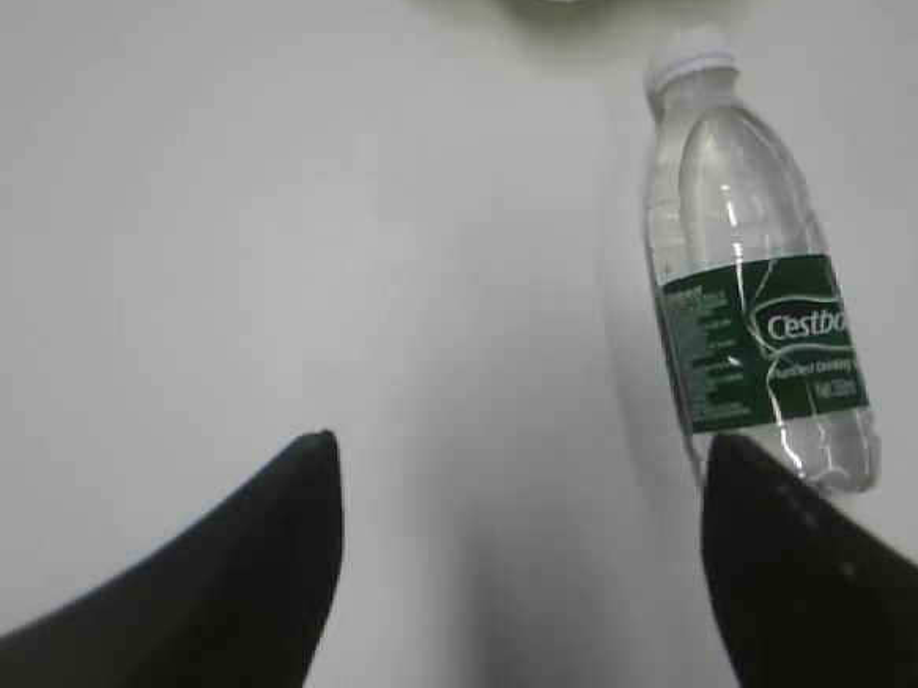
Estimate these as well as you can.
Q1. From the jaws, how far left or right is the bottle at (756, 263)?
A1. About 8.0 cm right.

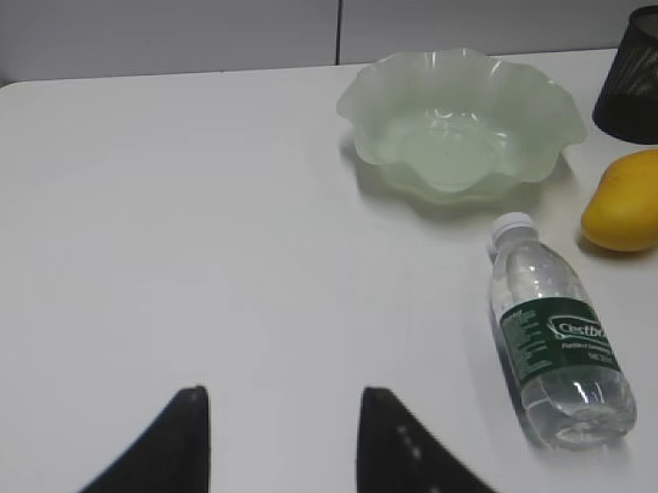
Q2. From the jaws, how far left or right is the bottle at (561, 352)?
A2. About 17.1 cm right.

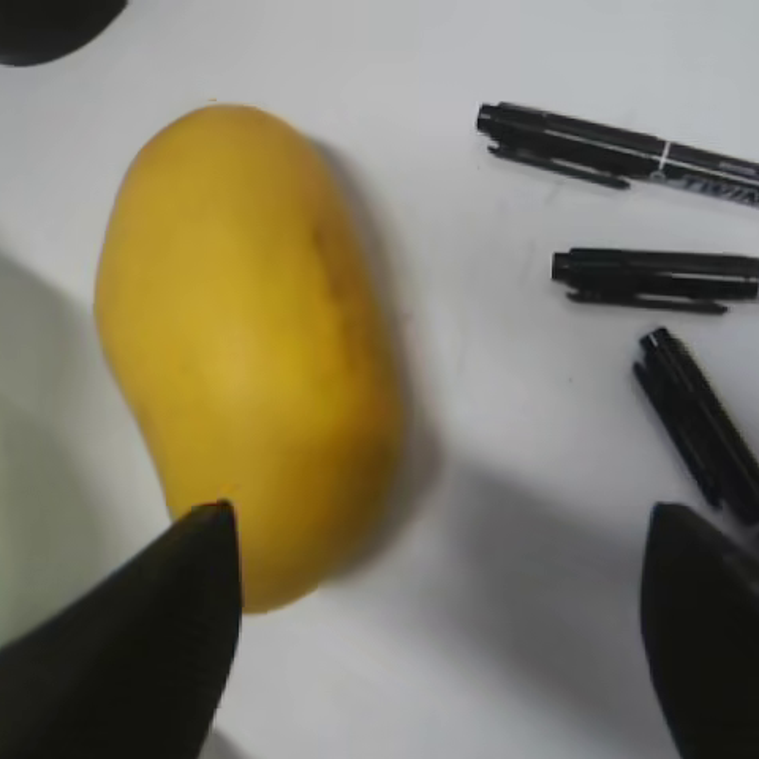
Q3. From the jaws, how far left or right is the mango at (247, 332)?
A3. About 3.9 cm left.

